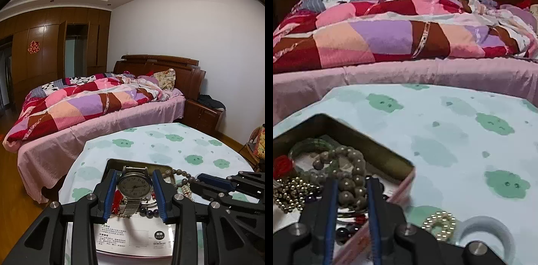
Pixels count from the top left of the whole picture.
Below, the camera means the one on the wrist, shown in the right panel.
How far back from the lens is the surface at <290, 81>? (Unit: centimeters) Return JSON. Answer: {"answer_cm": 75.2}
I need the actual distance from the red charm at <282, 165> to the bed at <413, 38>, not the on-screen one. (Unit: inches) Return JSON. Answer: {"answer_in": 32.5}
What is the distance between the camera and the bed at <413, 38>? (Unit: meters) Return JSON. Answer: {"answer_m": 0.905}
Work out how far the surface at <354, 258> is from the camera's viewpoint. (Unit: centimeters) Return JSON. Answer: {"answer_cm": 18.8}
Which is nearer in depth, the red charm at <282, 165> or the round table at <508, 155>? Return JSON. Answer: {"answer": "red charm"}
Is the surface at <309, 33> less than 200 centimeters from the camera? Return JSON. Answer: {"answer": true}
